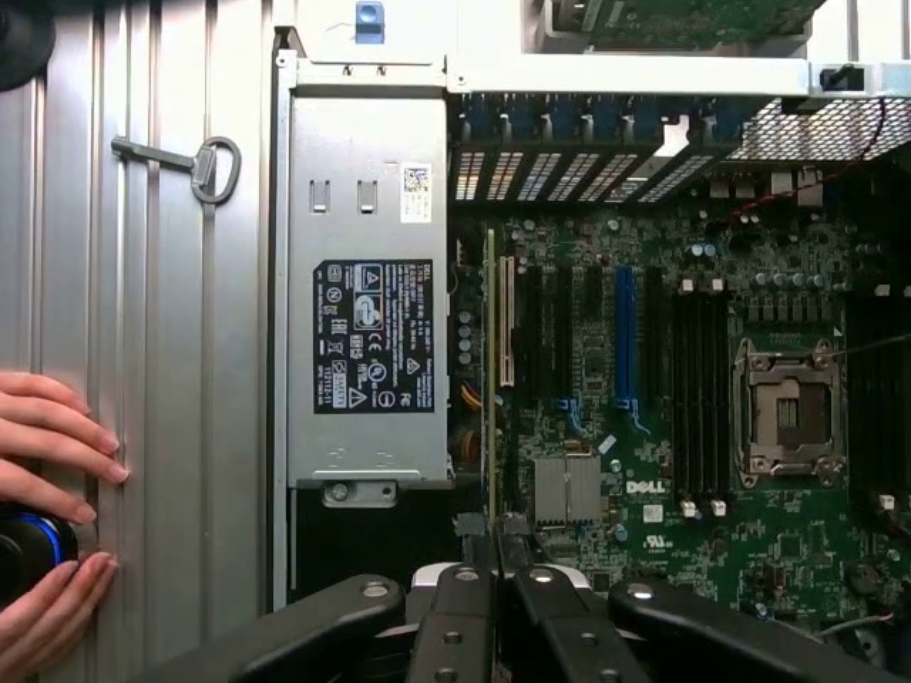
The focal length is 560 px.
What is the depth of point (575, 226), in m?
0.388
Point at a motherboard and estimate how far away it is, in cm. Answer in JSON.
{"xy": [683, 555], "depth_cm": 38.2}
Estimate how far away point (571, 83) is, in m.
0.235
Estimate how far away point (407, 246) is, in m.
0.237
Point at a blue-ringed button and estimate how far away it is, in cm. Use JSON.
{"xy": [22, 548], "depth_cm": 35.7}
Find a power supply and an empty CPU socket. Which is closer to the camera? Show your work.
Power supply: pixel (373, 335), depth ~ 23.5 cm
Empty CPU socket: pixel (783, 413), depth ~ 38.5 cm
Compare the depths: 23.5 < 38.5
Closer: power supply
